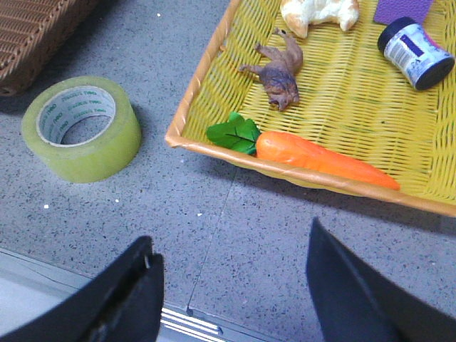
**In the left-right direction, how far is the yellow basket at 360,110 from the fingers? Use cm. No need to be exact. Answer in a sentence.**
Taken left-right from the claw, the yellow basket at 360,110 is located 15cm to the right.

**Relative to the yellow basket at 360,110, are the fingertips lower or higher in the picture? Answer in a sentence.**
In the picture, the fingertips appear lower than the yellow basket at 360,110.

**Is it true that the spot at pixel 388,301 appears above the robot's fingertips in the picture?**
No.

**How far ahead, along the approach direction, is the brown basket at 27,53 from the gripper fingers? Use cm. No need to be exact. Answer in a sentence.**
The approach depth from the fingertips to the brown basket at 27,53 is about 31cm.

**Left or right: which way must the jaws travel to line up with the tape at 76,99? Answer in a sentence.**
Relative to the gripper, the tape at 76,99 is on the left.

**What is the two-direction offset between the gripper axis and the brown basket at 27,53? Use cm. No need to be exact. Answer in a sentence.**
In the gripper's frame, pointing the fingers straight at the brown basket at 27,53 calls for a shift of 23cm to the left and 5cm up.

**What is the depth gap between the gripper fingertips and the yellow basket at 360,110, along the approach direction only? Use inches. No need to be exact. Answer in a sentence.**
The remaining forward travel before the fingers are even with the yellow basket at 360,110 is 12in.

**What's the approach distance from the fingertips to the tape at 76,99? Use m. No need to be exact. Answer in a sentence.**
To be level with the tape at 76,99, the gripper must still advance 0.30m.

